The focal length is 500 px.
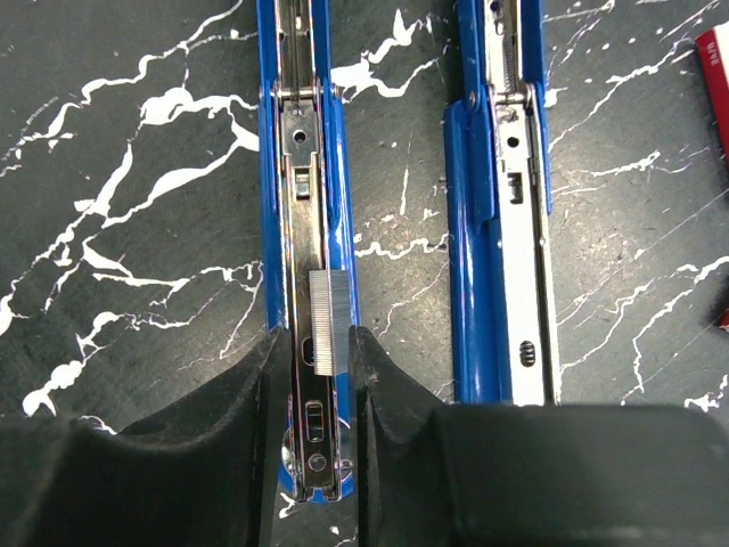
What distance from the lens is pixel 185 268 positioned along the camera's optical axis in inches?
7.38

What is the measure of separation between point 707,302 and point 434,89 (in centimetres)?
13.6

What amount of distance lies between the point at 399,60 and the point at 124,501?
182 mm

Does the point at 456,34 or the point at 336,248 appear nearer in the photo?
the point at 336,248

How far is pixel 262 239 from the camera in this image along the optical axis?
0.183 meters

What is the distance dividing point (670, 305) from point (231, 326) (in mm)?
171

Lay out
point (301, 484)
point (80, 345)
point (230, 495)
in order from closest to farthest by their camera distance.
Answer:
point (230, 495) < point (301, 484) < point (80, 345)

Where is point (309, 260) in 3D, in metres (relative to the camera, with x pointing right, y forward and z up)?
(-0.019, 0.167, 0.004)

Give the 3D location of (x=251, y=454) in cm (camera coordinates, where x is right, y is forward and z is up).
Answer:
(-2.2, 9.2, -3.4)

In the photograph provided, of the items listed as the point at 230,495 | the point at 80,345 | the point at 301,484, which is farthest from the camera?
the point at 80,345

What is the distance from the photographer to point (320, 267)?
0.164 meters

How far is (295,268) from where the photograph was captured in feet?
0.545

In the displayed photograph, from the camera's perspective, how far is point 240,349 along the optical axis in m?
0.189

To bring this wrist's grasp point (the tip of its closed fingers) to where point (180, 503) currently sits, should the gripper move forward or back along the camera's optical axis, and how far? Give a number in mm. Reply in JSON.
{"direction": "back", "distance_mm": 95}

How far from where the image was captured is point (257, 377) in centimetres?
10.1

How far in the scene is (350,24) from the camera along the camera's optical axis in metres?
0.190

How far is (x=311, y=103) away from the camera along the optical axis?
0.542ft

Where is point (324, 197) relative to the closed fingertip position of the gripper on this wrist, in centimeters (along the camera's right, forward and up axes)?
(0.1, 1.9, 4.5)

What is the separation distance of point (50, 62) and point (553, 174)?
19.9 cm

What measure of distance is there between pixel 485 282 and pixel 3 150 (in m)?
0.189

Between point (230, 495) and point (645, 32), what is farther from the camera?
point (645, 32)

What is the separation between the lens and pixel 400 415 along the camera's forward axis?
8.0cm

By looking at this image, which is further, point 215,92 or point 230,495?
point 215,92

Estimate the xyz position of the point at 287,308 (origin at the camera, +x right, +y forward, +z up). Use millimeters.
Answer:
(-26, 164, -12)

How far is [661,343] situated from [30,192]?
9.95 inches

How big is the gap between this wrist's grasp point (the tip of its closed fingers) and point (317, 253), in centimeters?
3.2

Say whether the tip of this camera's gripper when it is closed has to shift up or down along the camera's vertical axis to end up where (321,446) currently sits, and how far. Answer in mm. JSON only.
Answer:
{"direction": "down", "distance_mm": 37}
